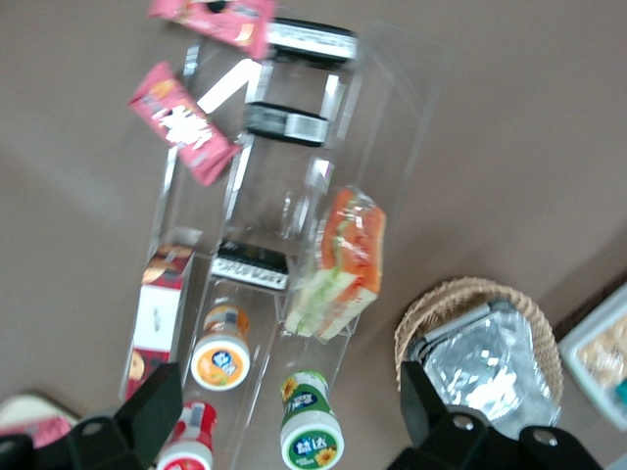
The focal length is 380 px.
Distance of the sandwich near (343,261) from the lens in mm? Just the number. 265
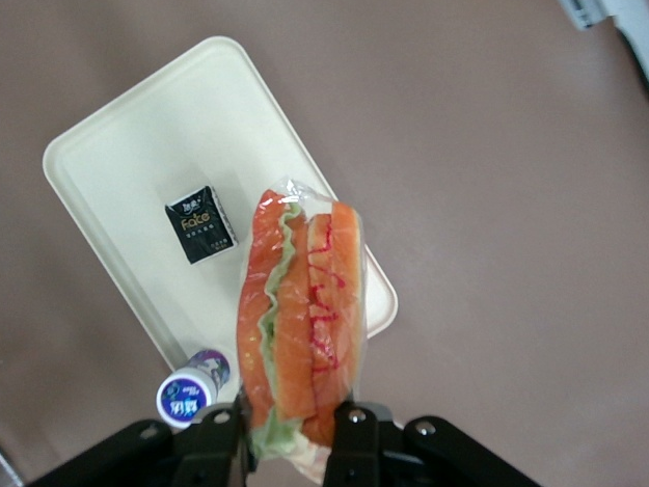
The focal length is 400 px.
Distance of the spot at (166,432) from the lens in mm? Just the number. 105
